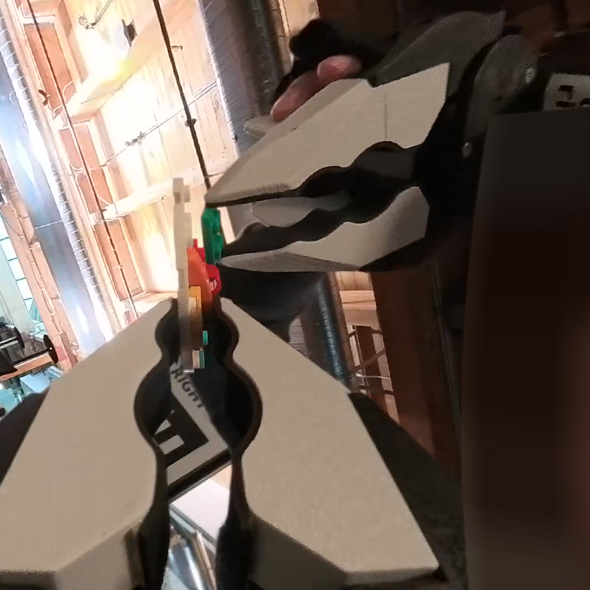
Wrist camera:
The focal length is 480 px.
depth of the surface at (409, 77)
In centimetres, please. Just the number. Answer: 18.3
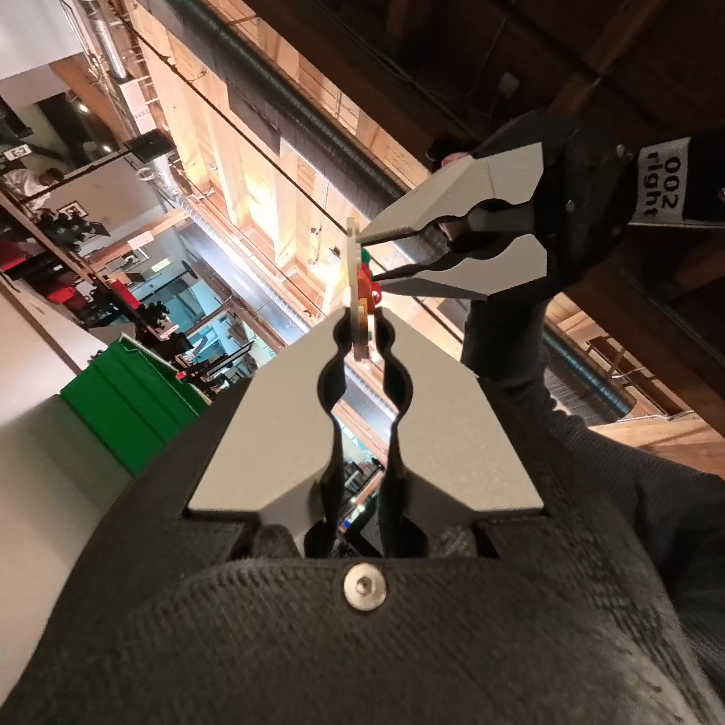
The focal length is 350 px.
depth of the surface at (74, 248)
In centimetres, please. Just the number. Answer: 292.8
